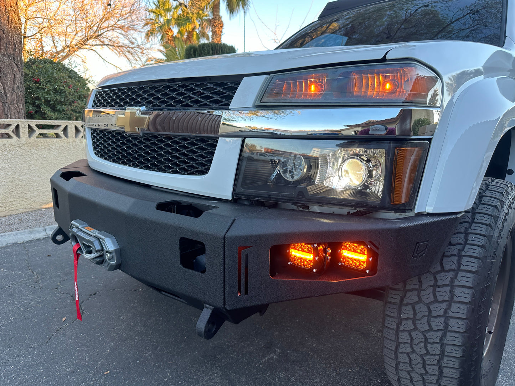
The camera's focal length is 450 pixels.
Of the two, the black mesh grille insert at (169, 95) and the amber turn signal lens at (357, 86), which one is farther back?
black mesh grille insert
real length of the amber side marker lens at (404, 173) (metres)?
0.131
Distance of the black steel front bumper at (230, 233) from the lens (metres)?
1.042
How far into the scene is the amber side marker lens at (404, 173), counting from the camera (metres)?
1.019
